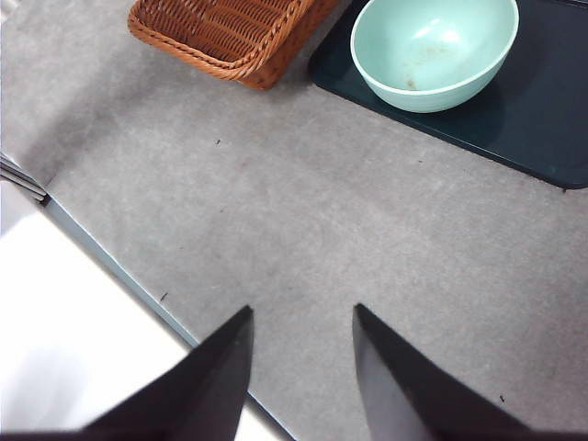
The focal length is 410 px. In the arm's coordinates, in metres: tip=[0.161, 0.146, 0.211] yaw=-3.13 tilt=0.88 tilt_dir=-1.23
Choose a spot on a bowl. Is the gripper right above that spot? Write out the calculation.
Bowl: at (432, 50)
Where the gripper would land: (399, 378)
Offset right in the image ≈ 0.055 m
Offset up in the image ≈ 0.269 m
Image right, in the arm's axes = (cos(yaw), sin(yaw)) = (cos(-3.13), sin(-3.13)) = (-1.000, -0.012)
Image up, in the arm's axes = (-sin(yaw), cos(yaw)) = (0.012, -1.000)
Move = offset right × image right + offset up × image up = 0.055 × (-1.000, -0.012) + 0.269 × (0.012, -1.000) = (-0.052, -0.270) m
Goal = tip + move = (0.161, 0.146) + (-0.052, -0.270) = (0.109, -0.124) m
Length of the move = √((-0.052)² + (-0.270)²) = 0.275 m
Lined up (within 0.02 m)? 0.275 ≥ 0.02, so no
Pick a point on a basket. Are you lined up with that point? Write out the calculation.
Basket: at (230, 32)
Where the gripper would land: (399, 378)
Offset right in the image ≈ -0.147 m
Offset up in the image ≈ 0.355 m
Image right, in the arm's axes = (cos(yaw), sin(yaw)) = (cos(-3.13), sin(-3.13)) = (-1.000, -0.012)
Image up, in the arm's axes = (-sin(yaw), cos(yaw)) = (0.012, -1.000)
Move = offset right × image right + offset up × image up = -0.147 × (-1.000, -0.012) + 0.355 × (0.012, -1.000) = (0.151, -0.353) m
Goal = tip + move = (0.161, 0.146) + (0.151, -0.353) = (0.312, -0.207) m
Length of the move = √(0.151² + (-0.353)²) = 0.384 m
Lined up (within 0.02 m)? 0.384 ≥ 0.02, so no
